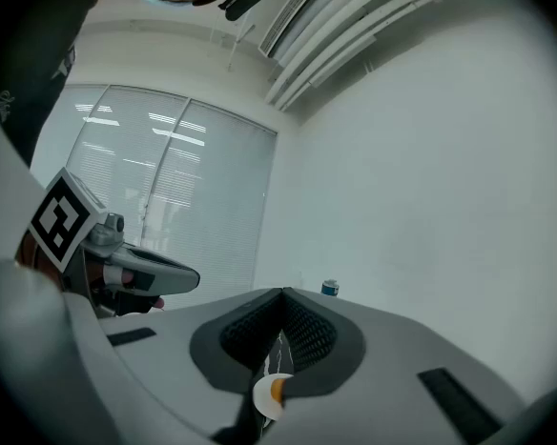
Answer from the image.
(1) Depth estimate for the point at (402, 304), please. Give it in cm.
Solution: 49.5
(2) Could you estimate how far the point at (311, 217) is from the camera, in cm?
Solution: 126.4
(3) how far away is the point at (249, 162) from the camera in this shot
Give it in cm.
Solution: 155.3
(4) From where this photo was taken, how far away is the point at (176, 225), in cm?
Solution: 120.3
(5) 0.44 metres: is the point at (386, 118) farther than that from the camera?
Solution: Yes
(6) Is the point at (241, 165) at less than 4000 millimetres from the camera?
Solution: Yes
